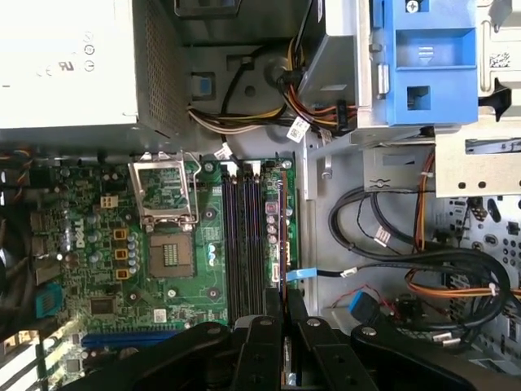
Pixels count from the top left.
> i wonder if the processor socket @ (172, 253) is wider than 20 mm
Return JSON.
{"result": true}
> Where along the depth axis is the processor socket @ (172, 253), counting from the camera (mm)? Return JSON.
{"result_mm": 297}
